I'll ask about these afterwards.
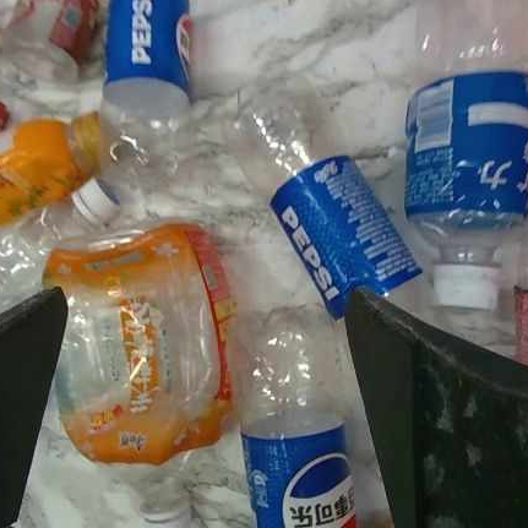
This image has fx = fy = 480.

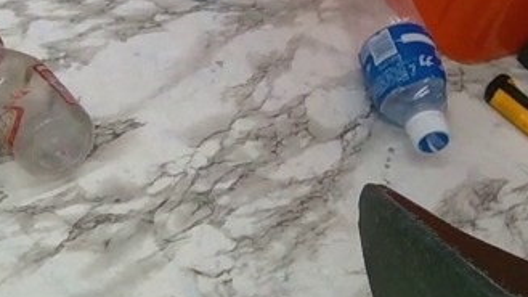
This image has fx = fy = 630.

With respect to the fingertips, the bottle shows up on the left side of the frame.
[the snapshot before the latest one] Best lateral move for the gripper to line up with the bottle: right.
